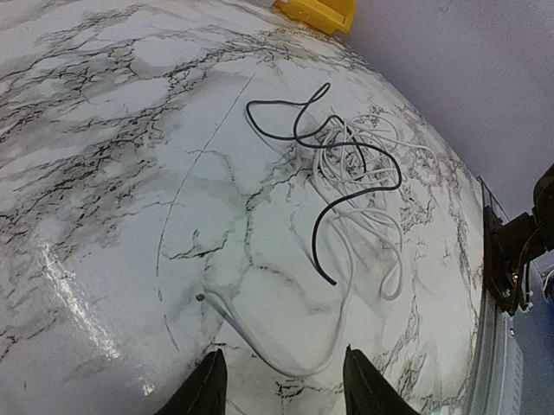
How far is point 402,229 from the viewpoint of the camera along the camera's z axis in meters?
0.211

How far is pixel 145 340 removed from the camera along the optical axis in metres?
0.090

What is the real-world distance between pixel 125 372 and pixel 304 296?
8.6 centimetres

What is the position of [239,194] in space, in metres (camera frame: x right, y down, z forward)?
(-0.022, -0.010, 0.149)

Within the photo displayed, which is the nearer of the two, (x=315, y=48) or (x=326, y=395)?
(x=326, y=395)

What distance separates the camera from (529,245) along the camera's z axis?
0.264 m

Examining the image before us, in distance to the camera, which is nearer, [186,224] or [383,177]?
[186,224]

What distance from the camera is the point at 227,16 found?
0.896 feet

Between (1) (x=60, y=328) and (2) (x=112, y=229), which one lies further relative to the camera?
(2) (x=112, y=229)

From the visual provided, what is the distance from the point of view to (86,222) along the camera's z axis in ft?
0.327

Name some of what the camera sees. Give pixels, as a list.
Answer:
- black strand (314,239)

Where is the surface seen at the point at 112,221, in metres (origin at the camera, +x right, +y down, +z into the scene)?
(-0.070, 0.003, 0.106)

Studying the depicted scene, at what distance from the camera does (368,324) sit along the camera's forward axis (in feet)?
0.478

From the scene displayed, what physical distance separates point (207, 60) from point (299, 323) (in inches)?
7.82

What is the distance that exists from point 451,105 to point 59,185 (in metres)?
0.572

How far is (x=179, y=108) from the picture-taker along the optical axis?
0.160m

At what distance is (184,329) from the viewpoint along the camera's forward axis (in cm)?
10.0

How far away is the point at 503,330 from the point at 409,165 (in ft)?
0.684
